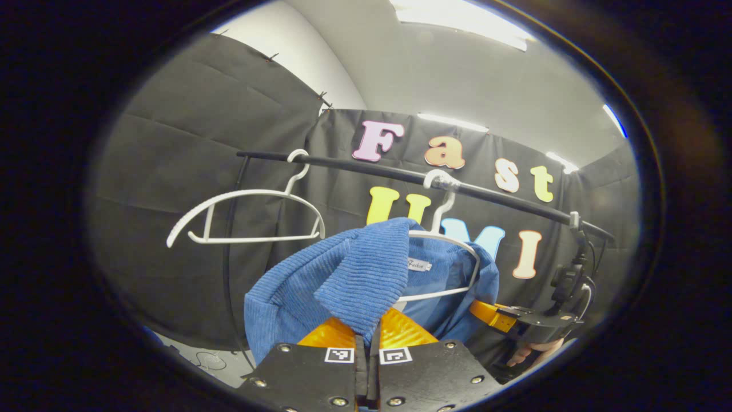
From the viewpoint of this photo, the blue corduroy jacket located at (x=349, y=280) is 119 mm away.
The z-distance from the camera to the small white neck label located at (x=419, y=265) is 229 mm.
Measured from the camera, point (x=320, y=274) is 142 mm away.
The distance between the lens and the black rail located at (x=400, y=174) is 253 mm.
Along the camera's viewing axis, point (x=334, y=224) is 986 mm out.
